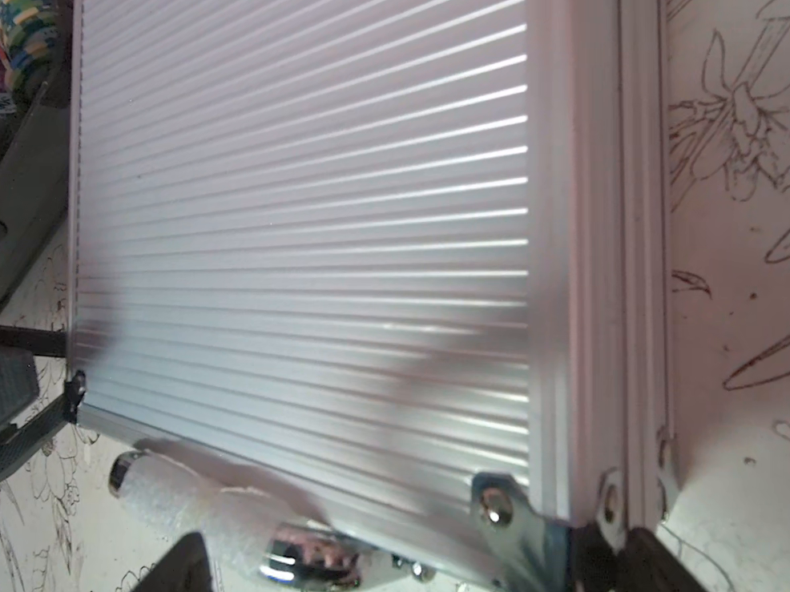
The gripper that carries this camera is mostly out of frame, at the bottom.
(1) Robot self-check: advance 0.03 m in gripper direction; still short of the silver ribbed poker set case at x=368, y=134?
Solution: yep
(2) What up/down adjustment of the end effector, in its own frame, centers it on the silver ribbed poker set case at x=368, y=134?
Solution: up by 0.057 m
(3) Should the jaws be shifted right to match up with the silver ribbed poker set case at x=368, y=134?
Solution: nope
